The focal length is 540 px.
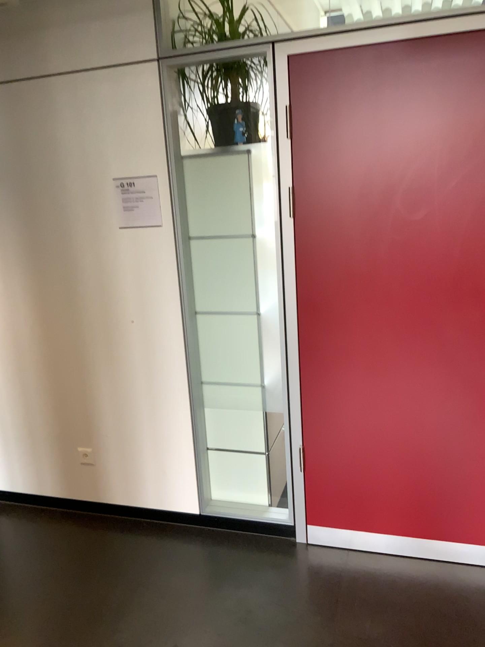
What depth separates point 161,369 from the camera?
251 centimetres

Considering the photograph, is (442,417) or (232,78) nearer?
(442,417)

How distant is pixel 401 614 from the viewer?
6.76 feet

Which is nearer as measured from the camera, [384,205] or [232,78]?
[384,205]

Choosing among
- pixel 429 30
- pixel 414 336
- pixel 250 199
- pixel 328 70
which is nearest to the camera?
pixel 429 30

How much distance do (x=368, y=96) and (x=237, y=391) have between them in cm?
139

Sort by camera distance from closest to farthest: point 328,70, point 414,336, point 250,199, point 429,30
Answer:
point 429,30
point 328,70
point 414,336
point 250,199

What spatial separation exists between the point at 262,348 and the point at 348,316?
17.2 inches

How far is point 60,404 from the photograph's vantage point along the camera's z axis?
9.04 feet

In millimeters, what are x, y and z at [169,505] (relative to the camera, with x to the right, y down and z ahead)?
(-363, 950, 2715)

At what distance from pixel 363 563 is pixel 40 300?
6.29 ft

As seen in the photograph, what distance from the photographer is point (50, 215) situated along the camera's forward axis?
251 cm

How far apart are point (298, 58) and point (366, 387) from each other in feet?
4.33

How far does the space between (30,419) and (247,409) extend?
1.16 meters

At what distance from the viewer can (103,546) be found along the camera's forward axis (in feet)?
8.40

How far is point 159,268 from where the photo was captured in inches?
94.3

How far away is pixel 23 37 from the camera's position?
2.32m

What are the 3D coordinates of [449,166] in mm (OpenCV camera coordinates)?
(756, -543, 1962)

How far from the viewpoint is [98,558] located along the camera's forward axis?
247cm

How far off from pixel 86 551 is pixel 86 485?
0.38 metres

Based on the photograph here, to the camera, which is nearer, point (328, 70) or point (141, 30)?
point (328, 70)

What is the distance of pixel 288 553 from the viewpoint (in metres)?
2.42

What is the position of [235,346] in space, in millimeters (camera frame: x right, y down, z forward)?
(-30, 139, 2516)
